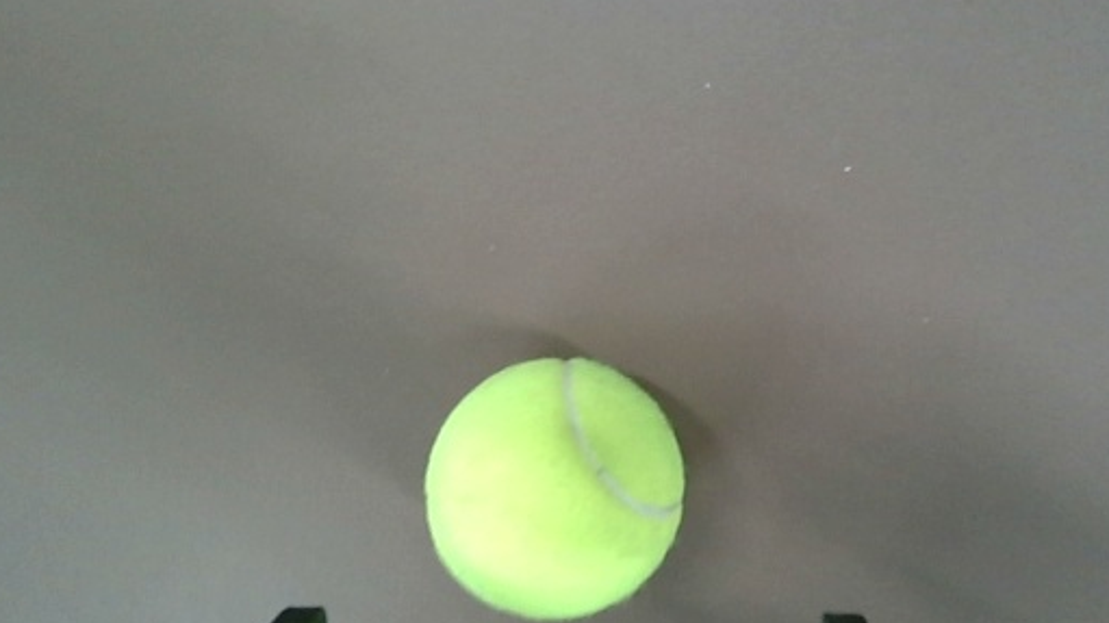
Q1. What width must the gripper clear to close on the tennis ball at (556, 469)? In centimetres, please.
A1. 6.1 centimetres.

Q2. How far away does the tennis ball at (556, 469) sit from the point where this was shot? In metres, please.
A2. 0.185 metres.

